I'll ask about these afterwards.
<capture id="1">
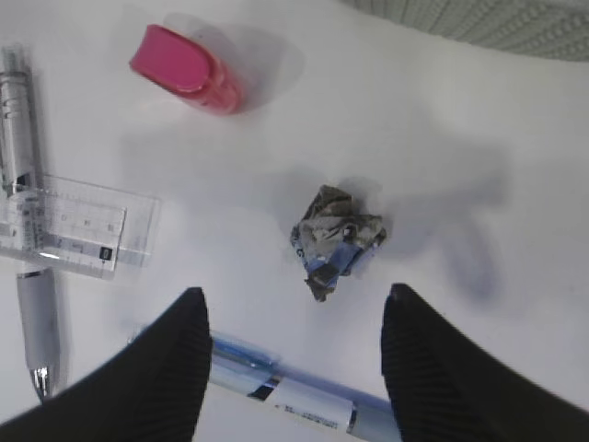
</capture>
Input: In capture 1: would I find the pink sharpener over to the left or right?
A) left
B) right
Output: A)
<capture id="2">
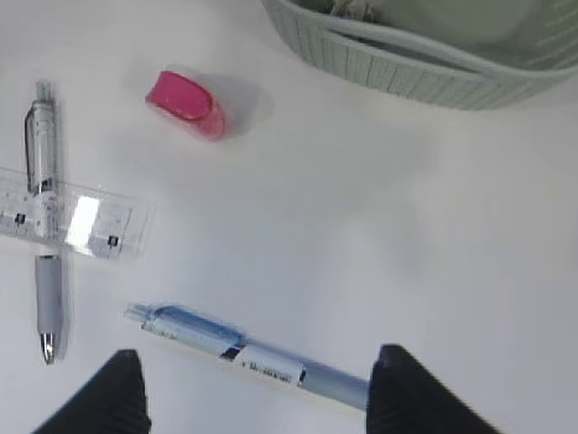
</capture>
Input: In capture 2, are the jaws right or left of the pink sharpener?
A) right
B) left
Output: A)
